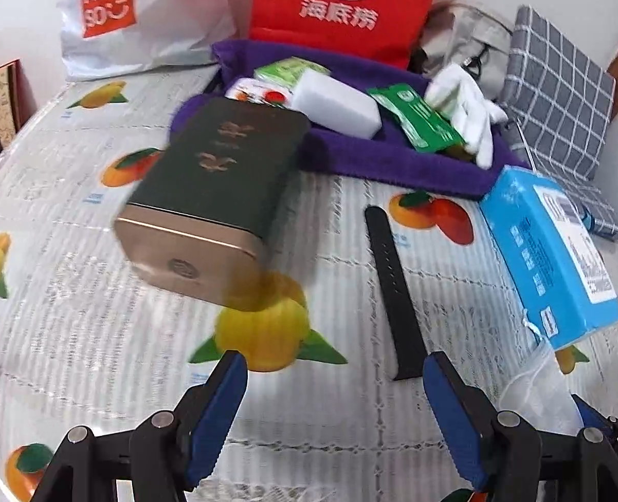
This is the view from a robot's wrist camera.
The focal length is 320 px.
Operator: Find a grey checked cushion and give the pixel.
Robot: (x=559, y=88)
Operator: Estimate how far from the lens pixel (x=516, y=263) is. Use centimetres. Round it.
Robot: 23 centimeters
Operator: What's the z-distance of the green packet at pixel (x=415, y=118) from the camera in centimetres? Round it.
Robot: 28 centimeters
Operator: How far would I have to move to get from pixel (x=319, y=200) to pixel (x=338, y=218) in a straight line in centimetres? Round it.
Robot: 2 centimeters
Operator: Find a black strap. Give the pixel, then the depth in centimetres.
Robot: (x=395, y=293), 21 centimeters
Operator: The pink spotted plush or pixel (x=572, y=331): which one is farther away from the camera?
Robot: I don't see the pink spotted plush anywhere in the frame.
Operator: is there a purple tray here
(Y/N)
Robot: Y
